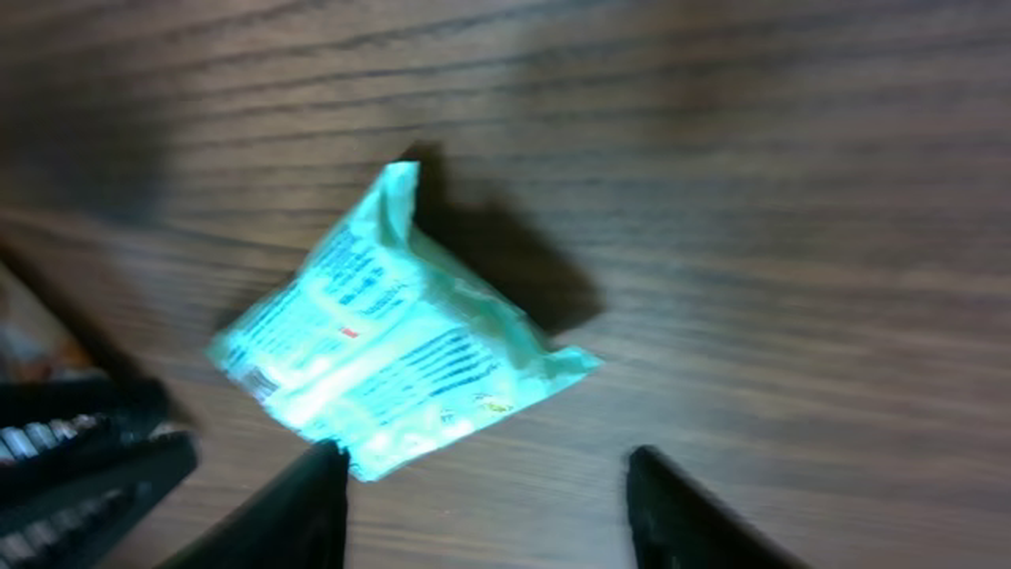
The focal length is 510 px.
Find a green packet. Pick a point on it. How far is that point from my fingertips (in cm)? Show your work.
Where the fingertips would meet: at (499, 470), depth ≈ 9.5 cm
Green packet: at (387, 356), depth ≈ 14.8 cm
Forward = object depth − fingertip depth = 14.8 − 9.5 = 5.3 cm
Right of the fingertips ≈ -3.2 cm
Down from the fingertips ≈ -1.4 cm
Total distance = √(forward² + right² + down²) = √(5.3² + (-3.2)² + (-1.4)²) = 6.3 cm
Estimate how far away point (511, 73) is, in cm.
11.9
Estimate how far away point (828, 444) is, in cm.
15.8
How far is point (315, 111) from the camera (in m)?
0.14
